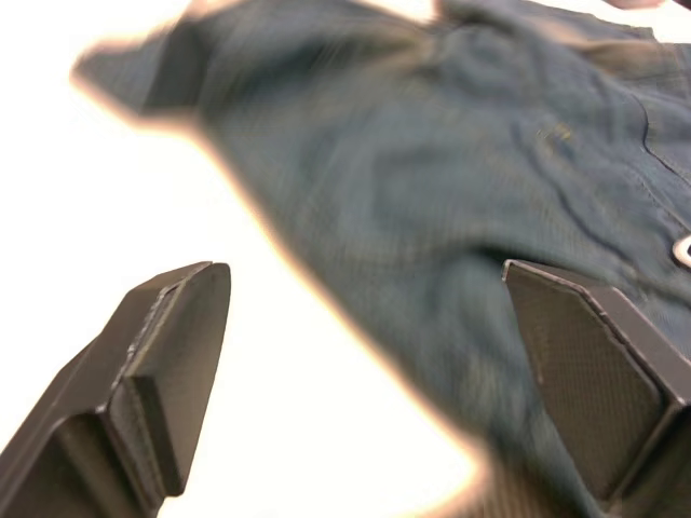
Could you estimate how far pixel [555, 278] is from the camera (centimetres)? Estimated at 8.1 cm.
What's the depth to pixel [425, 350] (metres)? It's roughly 0.162 m from the lens.
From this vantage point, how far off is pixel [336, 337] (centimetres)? Maybe 16.5 cm.
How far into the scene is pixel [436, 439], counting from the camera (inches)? About 5.9 in from the camera.
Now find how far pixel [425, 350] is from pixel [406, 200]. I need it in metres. About 0.074 m.
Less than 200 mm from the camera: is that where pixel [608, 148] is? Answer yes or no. No
